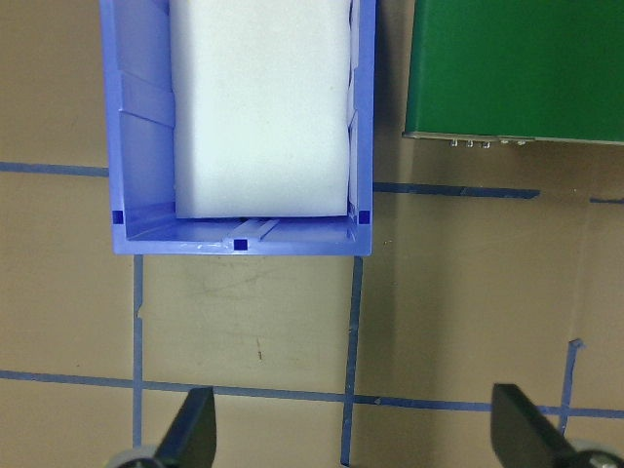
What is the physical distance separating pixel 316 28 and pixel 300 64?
36 millimetres

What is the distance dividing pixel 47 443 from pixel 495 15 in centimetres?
67.3

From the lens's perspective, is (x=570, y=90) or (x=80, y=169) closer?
(x=570, y=90)

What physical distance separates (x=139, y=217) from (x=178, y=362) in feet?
0.69

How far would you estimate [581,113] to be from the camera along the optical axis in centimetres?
39.5

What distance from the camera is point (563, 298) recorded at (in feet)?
1.60

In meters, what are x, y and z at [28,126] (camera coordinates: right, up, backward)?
(-0.311, 0.117, -0.487)

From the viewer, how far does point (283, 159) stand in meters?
0.45

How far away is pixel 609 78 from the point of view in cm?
39.1

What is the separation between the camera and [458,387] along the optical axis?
0.51 meters

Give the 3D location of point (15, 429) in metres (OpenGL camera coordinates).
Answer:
(-0.366, -0.237, -0.545)

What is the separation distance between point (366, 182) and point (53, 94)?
36.0cm

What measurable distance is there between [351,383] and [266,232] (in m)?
0.23

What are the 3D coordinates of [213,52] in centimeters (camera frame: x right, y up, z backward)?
(-9.9, 17.6, -43.4)

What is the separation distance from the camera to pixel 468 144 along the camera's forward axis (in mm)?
440

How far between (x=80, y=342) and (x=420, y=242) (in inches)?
15.95

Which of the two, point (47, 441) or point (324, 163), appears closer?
point (324, 163)

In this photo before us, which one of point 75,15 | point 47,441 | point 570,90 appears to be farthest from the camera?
point 47,441

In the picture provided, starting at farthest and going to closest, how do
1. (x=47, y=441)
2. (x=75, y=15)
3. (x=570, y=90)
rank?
(x=47, y=441), (x=75, y=15), (x=570, y=90)

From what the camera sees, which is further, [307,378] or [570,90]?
[307,378]

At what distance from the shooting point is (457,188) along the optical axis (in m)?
0.47

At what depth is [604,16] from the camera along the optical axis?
38.4 cm

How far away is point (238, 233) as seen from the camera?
0.38 metres
